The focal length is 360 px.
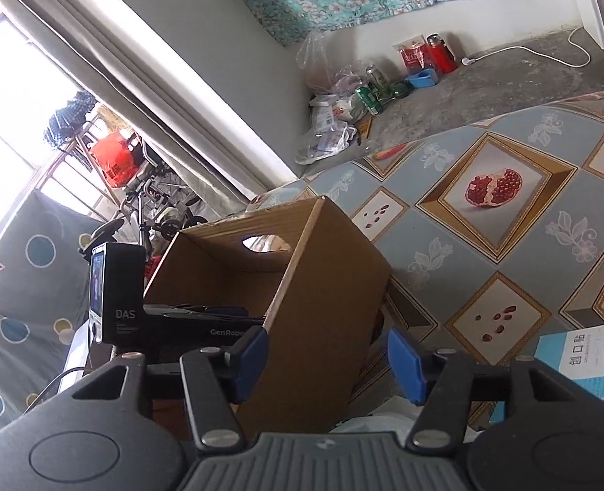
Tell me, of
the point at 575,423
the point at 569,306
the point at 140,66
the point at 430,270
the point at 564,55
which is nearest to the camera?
the point at 575,423

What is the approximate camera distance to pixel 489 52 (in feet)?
4.353

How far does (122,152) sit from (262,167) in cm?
123.5

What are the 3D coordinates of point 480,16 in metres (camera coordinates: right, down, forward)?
(0.769, -1.038, 1.207)

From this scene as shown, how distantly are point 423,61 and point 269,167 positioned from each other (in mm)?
936

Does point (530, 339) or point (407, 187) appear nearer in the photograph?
point (530, 339)

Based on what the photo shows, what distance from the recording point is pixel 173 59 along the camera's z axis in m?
1.389

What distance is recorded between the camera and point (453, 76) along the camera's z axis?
1.375m

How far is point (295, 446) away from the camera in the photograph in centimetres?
5.5

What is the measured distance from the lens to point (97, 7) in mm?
1180

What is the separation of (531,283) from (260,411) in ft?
0.794

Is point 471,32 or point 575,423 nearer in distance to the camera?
point 575,423

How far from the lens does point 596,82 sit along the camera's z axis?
0.851m

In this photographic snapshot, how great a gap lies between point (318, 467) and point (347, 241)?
27.6 cm

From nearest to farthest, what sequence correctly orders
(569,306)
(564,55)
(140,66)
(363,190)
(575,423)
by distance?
(575,423), (569,306), (363,190), (564,55), (140,66)

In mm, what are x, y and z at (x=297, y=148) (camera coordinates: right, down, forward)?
(-27, -503, 1814)

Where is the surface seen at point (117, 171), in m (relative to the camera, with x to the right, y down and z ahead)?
(-1.349, -0.541, 2.325)

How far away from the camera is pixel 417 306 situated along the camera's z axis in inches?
12.49

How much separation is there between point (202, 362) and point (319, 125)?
1.803 m

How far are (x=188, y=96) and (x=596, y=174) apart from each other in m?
1.693

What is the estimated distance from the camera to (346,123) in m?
1.659

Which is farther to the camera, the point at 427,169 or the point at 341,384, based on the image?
the point at 427,169

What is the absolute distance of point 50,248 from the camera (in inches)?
87.25
